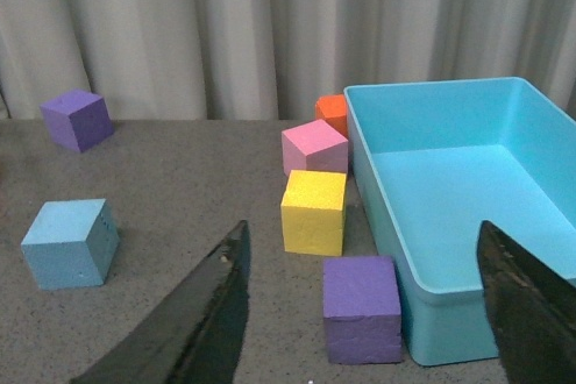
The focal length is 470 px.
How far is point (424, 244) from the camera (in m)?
0.479
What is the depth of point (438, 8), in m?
0.634
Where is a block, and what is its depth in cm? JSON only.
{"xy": [361, 294], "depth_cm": 35.6}
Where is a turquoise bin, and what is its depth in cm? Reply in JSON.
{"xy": [452, 155], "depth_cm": 62.5}
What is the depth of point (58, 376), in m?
0.364
